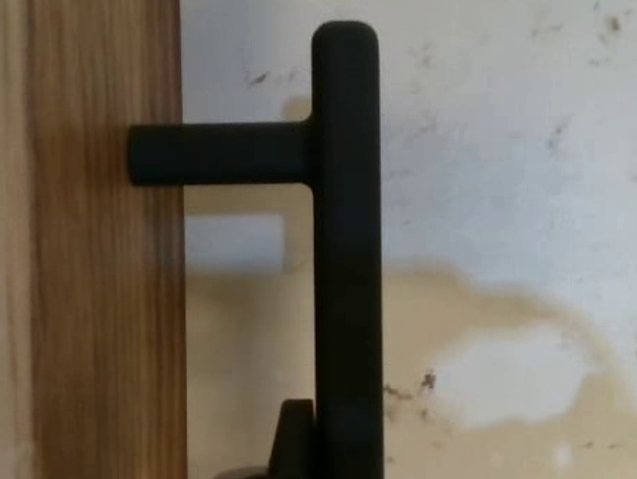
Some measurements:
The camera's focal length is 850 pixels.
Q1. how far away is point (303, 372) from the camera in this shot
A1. Maybe 0.254 meters.

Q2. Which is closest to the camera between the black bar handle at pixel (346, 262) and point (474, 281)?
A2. The black bar handle at pixel (346, 262).

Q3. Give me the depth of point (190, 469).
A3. Looks like 0.256 meters.

